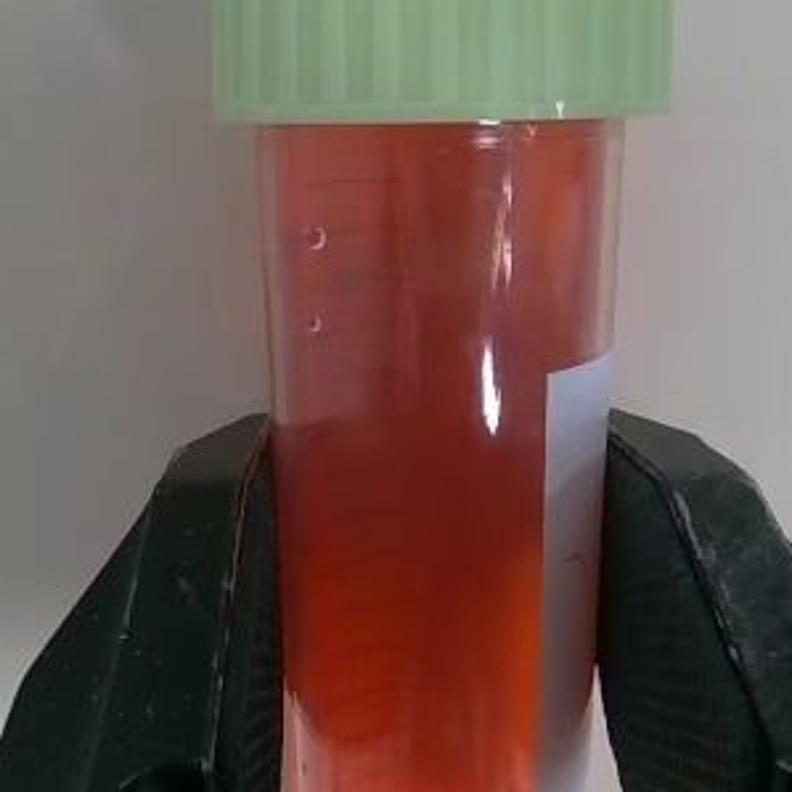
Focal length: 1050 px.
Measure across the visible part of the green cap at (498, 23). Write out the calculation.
Real size ≈ 3.5 cm
Edges: (215, 23), (668, 23)
Size in pixels = 668 − 215 = 453 px
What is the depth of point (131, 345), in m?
0.101
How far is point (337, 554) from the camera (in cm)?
8.7
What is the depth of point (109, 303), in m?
0.101
